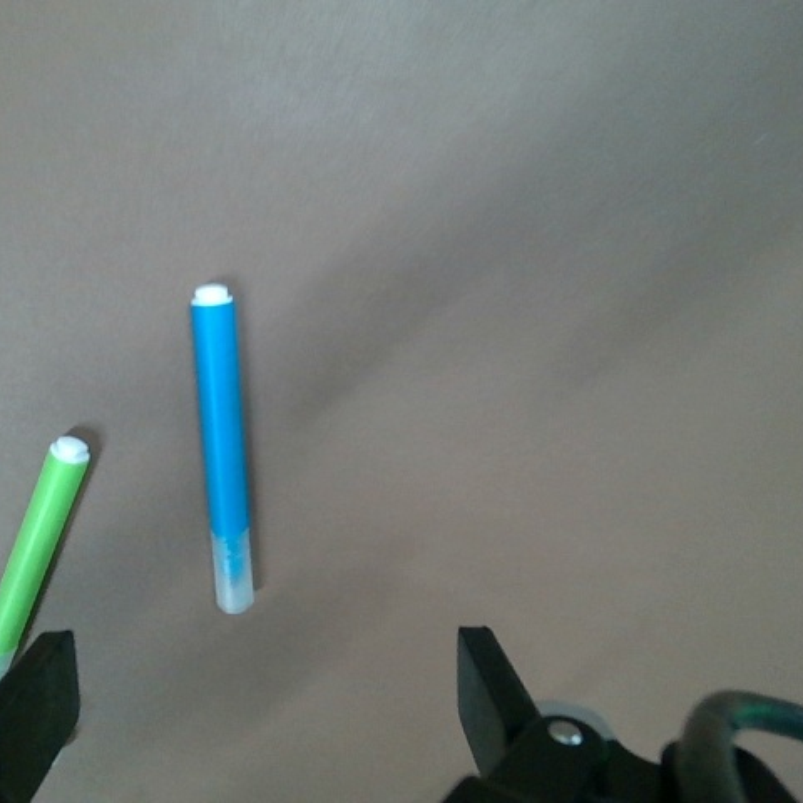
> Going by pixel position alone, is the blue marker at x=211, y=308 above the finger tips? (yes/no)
Yes
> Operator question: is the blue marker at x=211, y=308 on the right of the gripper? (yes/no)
No
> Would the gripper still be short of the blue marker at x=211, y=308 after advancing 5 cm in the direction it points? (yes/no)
Yes
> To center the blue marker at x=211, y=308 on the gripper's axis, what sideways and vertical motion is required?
Left by 2.3 cm, up by 8.5 cm
